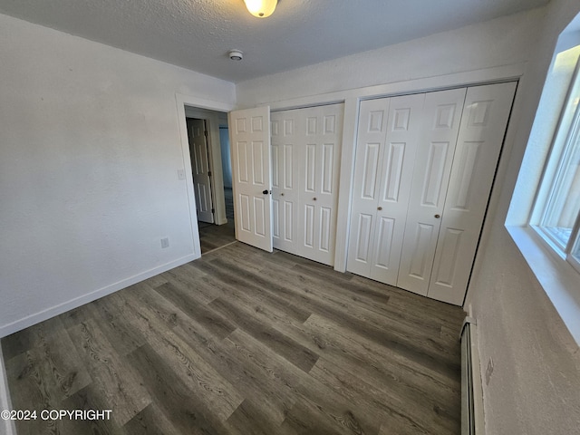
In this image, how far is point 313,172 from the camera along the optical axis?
2592 millimetres

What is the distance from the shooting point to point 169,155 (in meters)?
2.45

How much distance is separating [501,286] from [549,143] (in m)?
0.80

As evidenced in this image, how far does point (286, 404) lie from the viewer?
1229 millimetres

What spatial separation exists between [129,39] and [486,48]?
110 inches

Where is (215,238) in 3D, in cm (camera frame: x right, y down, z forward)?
(-126, 36, 363)

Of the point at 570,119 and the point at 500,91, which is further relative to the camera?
the point at 500,91

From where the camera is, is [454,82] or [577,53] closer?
[577,53]

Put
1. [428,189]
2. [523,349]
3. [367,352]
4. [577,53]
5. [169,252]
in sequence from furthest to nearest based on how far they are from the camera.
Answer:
[169,252] > [428,189] > [367,352] > [577,53] > [523,349]

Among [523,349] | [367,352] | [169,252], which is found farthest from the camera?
[169,252]

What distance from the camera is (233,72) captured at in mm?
2547

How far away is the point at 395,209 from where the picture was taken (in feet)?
7.02

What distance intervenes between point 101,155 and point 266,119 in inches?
67.3

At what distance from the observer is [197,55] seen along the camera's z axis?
83.6 inches

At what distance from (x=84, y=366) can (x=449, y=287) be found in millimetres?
2951

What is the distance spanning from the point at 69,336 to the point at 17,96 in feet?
6.06

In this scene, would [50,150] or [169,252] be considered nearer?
[50,150]

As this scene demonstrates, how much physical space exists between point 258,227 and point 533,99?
279 centimetres

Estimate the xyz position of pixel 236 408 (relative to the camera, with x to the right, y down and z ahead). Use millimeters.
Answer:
(-304, 1074, 1211)

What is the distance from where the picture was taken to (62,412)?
1.20 m

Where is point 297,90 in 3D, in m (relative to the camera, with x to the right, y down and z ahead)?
(0.09, -1.46, 2.47)

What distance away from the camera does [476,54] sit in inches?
62.6

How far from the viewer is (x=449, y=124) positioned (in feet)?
5.80
